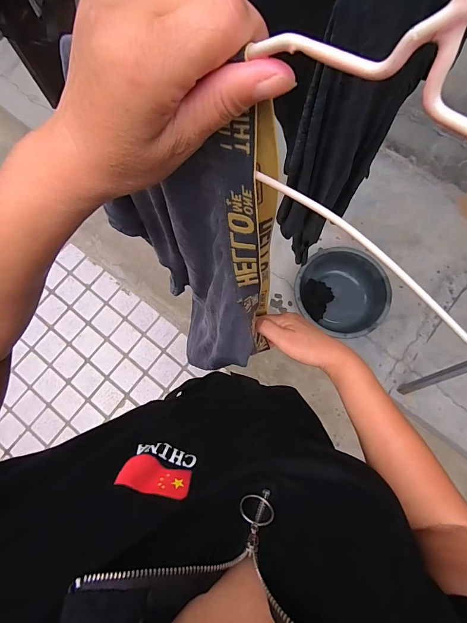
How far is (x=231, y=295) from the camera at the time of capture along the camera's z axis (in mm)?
321

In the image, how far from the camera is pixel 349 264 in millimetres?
1308

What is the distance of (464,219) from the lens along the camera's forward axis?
1435 millimetres

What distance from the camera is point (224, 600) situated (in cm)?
17.6

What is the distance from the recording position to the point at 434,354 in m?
1.30

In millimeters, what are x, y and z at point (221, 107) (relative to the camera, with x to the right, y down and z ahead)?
(-5, -89, 144)

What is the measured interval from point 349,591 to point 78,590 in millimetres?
147

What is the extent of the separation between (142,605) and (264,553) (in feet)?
0.25

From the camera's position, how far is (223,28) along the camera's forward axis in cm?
12.0

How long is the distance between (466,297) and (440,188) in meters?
0.51

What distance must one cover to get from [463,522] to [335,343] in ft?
0.69

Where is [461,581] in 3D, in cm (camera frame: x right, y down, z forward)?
(18.4, 21.8, 26.7)

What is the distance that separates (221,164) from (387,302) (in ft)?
3.91

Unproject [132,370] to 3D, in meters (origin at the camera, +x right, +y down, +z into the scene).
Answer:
(-0.446, 0.262, 1.465)

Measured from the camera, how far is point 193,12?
0.389 ft

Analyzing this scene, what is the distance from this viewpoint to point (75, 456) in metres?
0.24

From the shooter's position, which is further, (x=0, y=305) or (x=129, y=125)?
(x=0, y=305)

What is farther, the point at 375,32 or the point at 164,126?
the point at 375,32

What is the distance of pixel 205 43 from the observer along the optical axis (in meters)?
0.12

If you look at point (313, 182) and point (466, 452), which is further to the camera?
point (466, 452)

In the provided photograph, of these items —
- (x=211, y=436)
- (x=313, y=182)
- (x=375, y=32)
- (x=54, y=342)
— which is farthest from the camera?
(x=54, y=342)

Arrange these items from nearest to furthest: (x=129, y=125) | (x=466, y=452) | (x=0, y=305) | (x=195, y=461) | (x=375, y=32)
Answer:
(x=129, y=125), (x=0, y=305), (x=195, y=461), (x=375, y=32), (x=466, y=452)

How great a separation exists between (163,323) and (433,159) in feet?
4.35
